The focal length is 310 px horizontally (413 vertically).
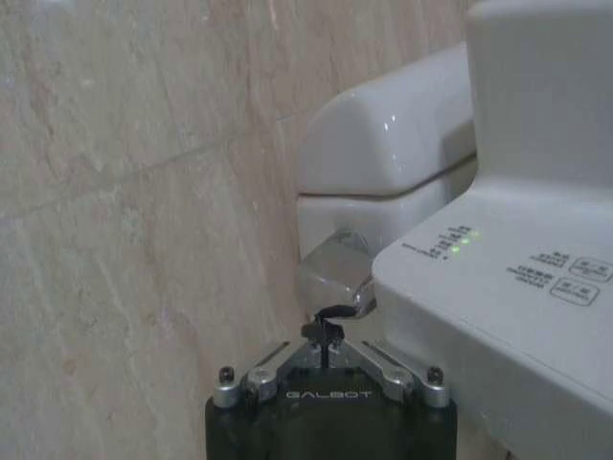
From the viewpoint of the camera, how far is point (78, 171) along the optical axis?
0.839 ft

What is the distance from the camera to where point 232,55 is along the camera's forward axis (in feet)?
1.040

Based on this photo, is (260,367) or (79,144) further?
(79,144)

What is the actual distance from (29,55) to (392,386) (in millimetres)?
315

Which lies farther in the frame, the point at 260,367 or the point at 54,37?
the point at 54,37

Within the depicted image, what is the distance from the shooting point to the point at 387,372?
13.7 cm

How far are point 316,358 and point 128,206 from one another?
20.8 centimetres

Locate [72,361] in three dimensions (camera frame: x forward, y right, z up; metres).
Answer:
(0.254, -0.194, -0.075)

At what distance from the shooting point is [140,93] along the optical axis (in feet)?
0.908

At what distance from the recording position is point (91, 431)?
261 millimetres

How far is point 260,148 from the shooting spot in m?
0.332

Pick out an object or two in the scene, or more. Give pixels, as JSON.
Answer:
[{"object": "chrome flush lever", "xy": [334, 278]}]

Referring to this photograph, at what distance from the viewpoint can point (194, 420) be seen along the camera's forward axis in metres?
0.300

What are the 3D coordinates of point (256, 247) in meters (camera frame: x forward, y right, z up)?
(0.330, -0.056, -0.007)

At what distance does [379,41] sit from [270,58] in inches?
6.48

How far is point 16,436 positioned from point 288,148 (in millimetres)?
295

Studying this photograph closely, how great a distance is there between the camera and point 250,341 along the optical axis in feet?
1.072

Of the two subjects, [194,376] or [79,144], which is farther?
[194,376]
